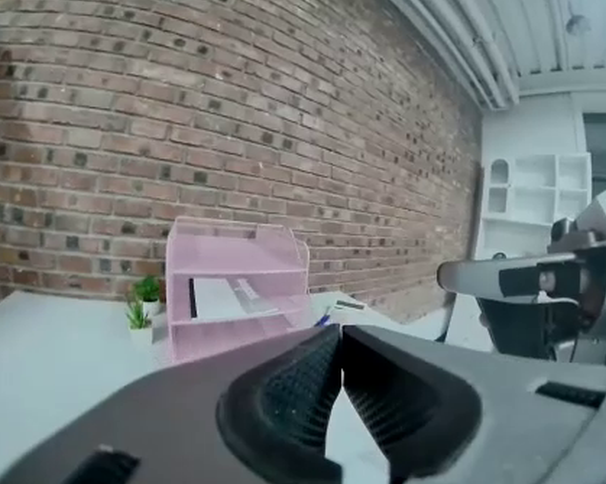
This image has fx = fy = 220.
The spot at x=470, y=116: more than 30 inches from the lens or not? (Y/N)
Y.

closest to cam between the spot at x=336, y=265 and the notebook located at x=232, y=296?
notebook located at x=232, y=296

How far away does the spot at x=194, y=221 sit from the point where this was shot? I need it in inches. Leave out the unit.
25.7

